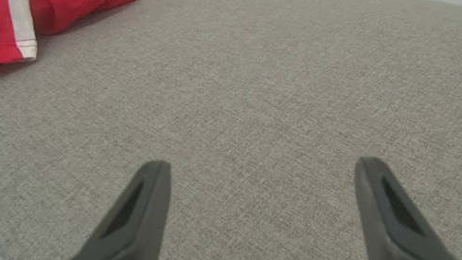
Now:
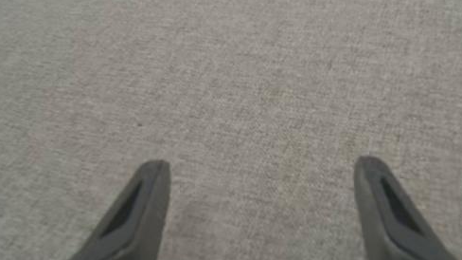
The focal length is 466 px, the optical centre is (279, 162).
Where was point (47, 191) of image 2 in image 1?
out of view
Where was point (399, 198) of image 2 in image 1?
on the gripper
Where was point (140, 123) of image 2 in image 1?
out of view
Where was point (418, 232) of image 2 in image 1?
on the gripper
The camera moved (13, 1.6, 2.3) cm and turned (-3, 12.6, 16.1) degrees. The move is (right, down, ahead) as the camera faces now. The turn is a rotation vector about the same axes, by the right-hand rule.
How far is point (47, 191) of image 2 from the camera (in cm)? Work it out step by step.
Same point in image 1: out of view, so can't triangulate
Estimated depth ≈ 13.2 cm
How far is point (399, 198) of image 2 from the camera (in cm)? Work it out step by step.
Same point in image 1: it moves with the camera, so can't triangulate
Estimated depth ≈ 9.3 cm
